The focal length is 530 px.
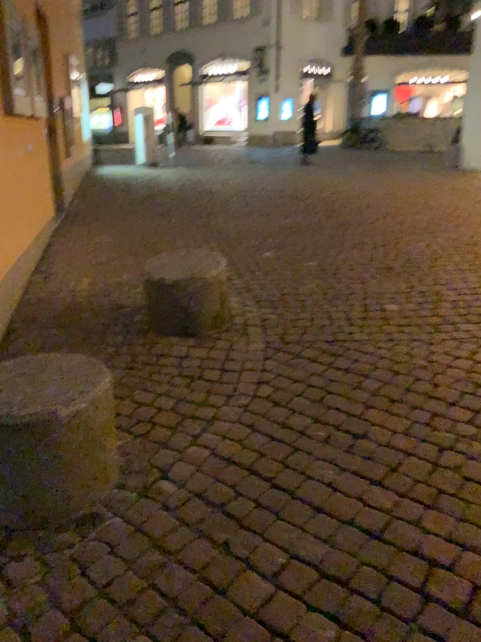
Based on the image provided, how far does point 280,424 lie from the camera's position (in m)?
2.24

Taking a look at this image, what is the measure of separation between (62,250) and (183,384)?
244 cm

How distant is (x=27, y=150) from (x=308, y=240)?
2.48m

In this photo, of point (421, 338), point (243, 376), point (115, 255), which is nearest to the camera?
point (243, 376)

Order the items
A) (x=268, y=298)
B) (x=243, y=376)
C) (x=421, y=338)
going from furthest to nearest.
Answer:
(x=268, y=298), (x=421, y=338), (x=243, y=376)

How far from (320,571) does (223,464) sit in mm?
603

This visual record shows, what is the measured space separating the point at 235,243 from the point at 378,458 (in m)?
3.22

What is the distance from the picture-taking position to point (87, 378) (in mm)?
1819

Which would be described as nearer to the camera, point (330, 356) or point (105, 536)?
point (105, 536)

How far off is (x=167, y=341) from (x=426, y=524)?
171 centimetres

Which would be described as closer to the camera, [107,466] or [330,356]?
[107,466]

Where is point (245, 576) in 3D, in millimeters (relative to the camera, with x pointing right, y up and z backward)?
(17, -754, -1530)

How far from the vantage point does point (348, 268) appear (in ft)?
13.7

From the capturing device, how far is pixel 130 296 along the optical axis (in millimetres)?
3600

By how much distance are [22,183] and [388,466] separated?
9.87 ft

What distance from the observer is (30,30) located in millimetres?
4070

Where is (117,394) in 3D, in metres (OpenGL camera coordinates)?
(-0.57, -0.37, -2.48)

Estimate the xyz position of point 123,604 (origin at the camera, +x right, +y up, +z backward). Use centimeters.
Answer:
(-32, -80, -147)

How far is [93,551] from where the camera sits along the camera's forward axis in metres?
1.65

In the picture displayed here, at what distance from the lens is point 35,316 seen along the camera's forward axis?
3.21 metres

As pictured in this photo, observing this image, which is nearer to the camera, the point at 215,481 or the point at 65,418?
the point at 65,418

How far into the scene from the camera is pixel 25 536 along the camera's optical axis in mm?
1710

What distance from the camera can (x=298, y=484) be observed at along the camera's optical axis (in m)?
1.88
